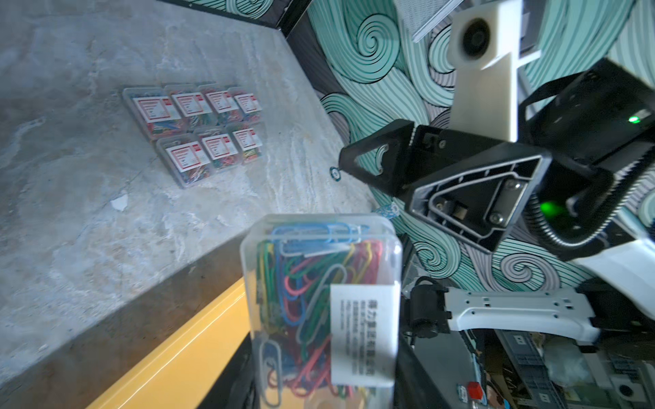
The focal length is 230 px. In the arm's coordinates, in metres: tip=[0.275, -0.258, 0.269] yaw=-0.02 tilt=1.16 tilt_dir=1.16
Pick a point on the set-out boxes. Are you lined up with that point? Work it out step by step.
Set-out boxes: pixel (219, 148)
Where the gripper would land if it went straight down: (177, 350)
Error right in the image ≈ -0.020 m (as if seen from straight overhead; perspective puts the point's pixel right of the landing spot)
Error up in the image ≈ 0.263 m
Image right, in the arm's axes = (cos(yaw), sin(yaw)) = (cos(-0.02), sin(-0.02)) = (1.000, -0.020)
Image up, in the arm's axes = (-sin(yaw), cos(yaw)) = (0.020, 1.000)
Move = error right × image right + error up × image up = -0.020 × (1.000, -0.020) + 0.263 × (0.020, 1.000) = (-0.015, 0.263) m
New position = tip + move = (0.275, -0.258) + (-0.015, 0.263) = (0.260, 0.005) m
Length of the move = √((-0.015)² + 0.263²) = 0.263 m
Lined up (within 0.02 m)? 0.263 ≥ 0.02, so no
